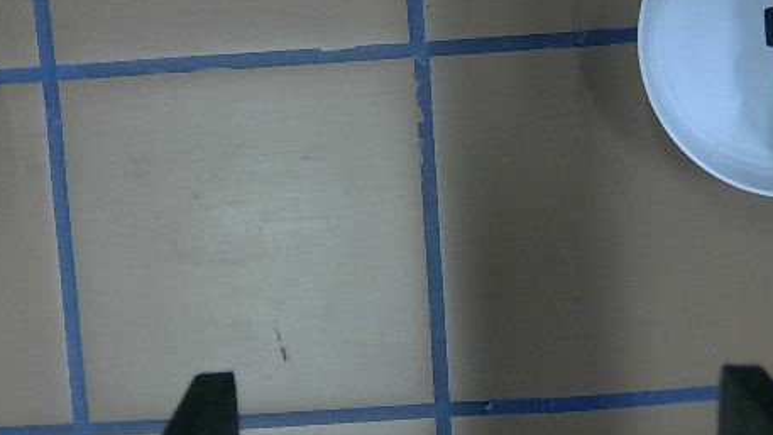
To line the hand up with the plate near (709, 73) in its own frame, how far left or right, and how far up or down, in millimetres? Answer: right by 174 mm and up by 37 mm
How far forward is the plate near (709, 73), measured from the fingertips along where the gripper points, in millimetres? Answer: 346 mm
